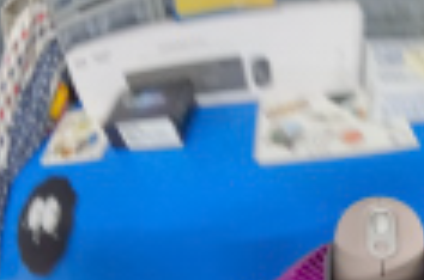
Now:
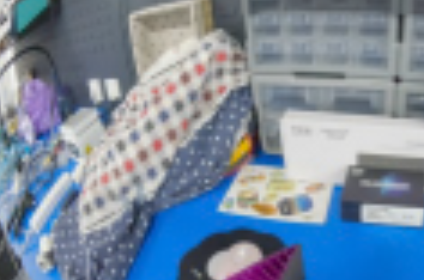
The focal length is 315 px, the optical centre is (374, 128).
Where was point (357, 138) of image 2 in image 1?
[119, 56]
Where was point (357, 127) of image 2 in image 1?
[115, 44]
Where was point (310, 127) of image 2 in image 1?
[85, 57]
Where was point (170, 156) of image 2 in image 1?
[9, 120]
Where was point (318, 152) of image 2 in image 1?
[97, 82]
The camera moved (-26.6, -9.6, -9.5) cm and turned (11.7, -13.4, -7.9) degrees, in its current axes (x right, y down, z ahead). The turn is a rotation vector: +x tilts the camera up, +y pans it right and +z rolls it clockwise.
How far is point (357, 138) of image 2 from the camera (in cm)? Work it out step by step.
Match in image 1: (119, 56)
Lens distortion: too large to triangulate
Estimated depth ≈ 55.9 cm
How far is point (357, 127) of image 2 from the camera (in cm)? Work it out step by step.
Match in image 1: (115, 44)
Lens distortion: too large to triangulate
Estimated depth ≈ 54.9 cm
